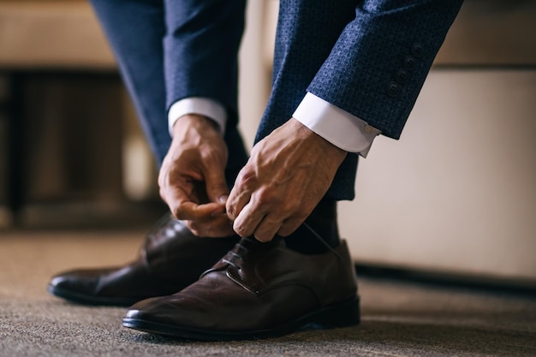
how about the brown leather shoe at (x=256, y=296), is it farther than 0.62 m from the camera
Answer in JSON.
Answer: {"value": true}
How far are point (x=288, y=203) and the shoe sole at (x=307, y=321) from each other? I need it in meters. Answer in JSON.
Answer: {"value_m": 0.17}
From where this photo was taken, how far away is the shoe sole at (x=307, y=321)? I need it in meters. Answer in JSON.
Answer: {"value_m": 1.32}
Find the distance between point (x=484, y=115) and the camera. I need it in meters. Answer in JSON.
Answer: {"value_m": 1.66}
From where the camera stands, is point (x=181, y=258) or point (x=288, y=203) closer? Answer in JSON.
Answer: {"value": "point (x=288, y=203)"}
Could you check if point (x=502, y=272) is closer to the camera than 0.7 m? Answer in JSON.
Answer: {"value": false}
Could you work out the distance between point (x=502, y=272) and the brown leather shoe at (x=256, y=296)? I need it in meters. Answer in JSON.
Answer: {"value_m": 0.54}
